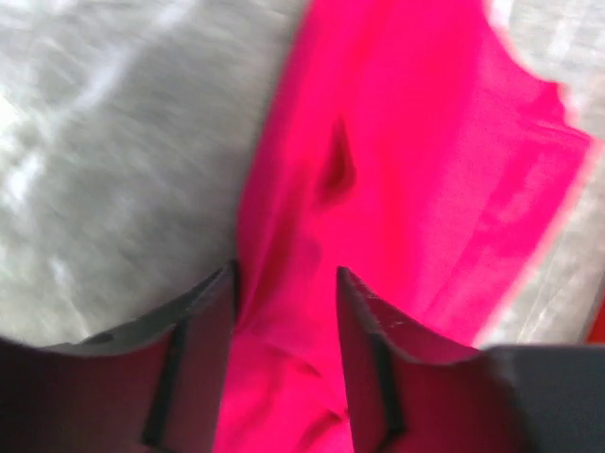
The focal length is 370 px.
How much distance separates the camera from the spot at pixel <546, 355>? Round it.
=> 3 cm
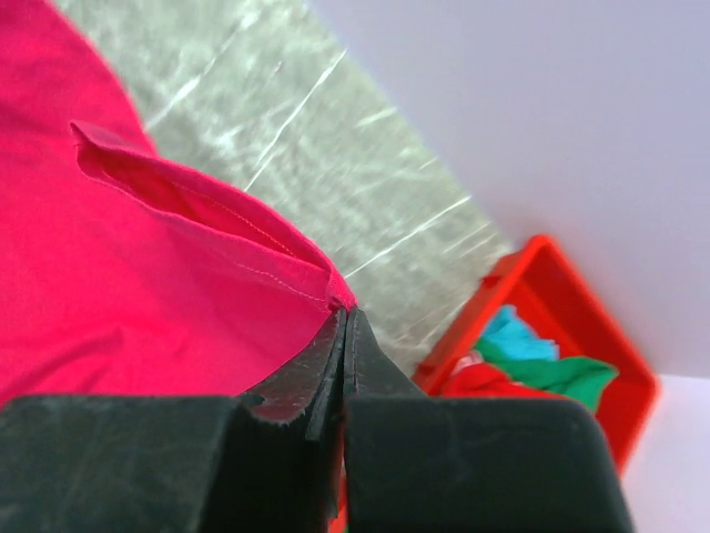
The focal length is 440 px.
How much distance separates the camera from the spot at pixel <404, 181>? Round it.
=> 54 cm
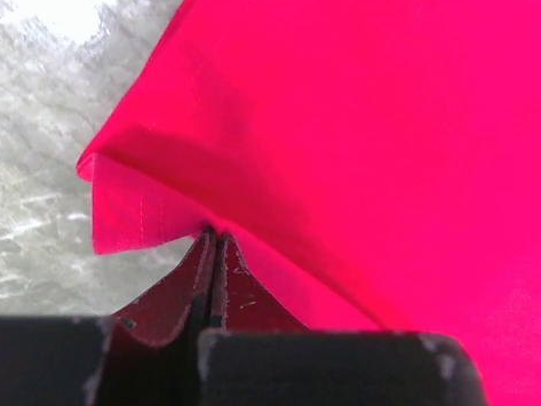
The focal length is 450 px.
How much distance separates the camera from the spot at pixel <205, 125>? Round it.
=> 16 cm
